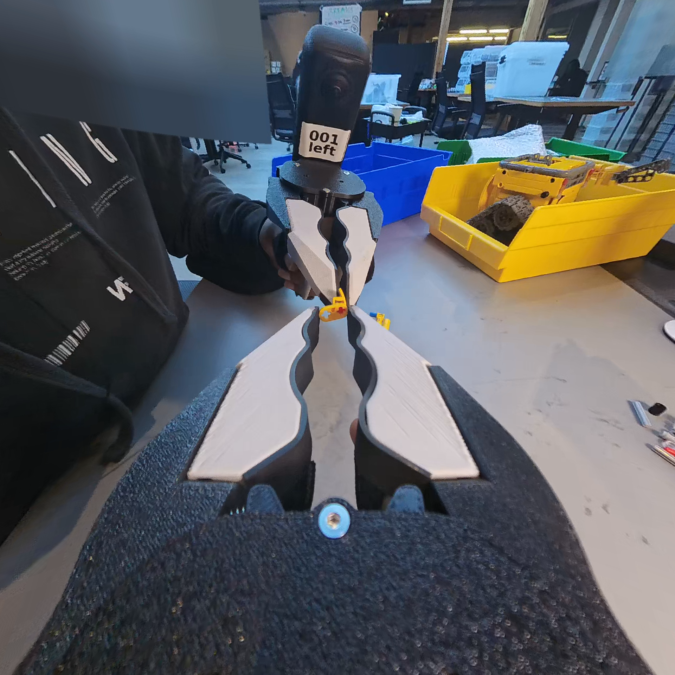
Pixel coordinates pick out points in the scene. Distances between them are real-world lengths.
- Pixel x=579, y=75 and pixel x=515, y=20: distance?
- approximately 178.1 cm
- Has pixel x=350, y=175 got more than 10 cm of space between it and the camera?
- yes
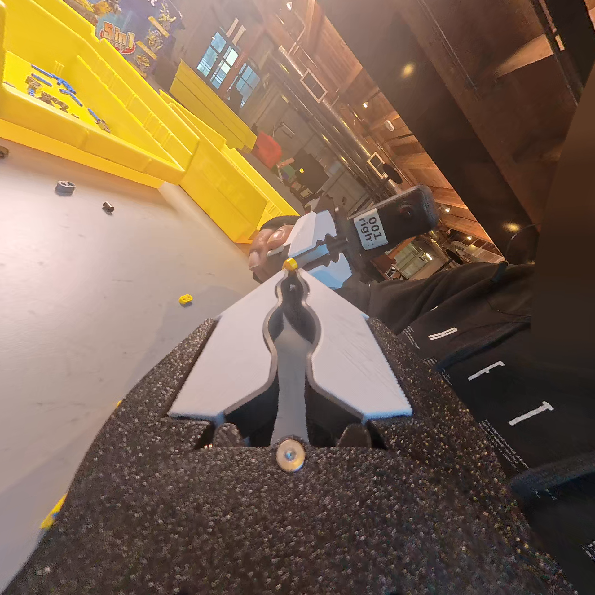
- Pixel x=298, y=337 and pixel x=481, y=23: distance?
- approximately 420.8 cm
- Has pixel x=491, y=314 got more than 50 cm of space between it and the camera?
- no
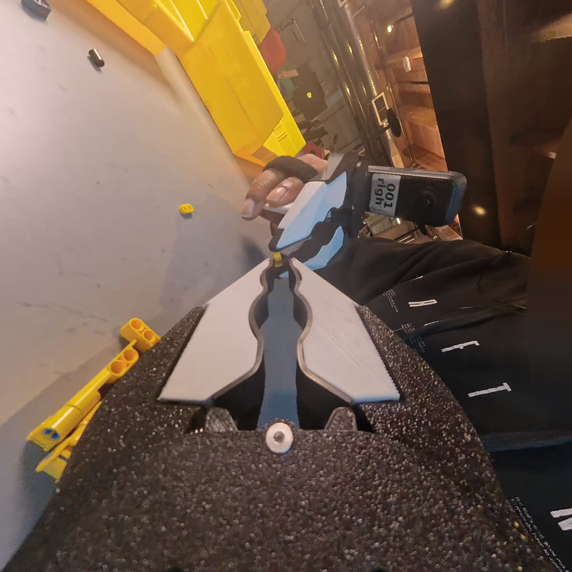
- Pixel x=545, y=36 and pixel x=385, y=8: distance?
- approximately 285.2 cm
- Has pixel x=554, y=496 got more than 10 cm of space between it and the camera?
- yes
